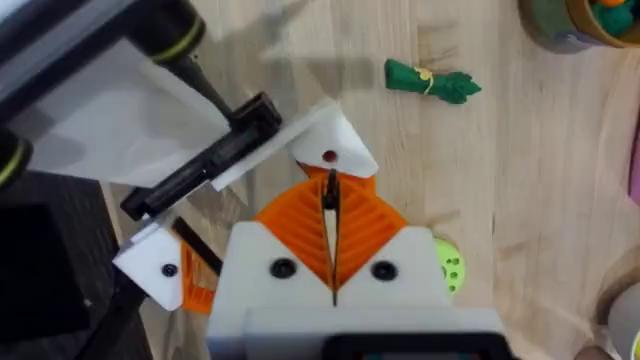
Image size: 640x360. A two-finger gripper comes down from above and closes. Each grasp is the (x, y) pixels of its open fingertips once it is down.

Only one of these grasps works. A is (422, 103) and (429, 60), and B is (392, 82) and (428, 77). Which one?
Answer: A

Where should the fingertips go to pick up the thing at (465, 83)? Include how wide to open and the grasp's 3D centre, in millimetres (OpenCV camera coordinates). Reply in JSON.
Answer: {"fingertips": [[421, 103], [430, 60]], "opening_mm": 46, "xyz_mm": [110, -101, 399]}

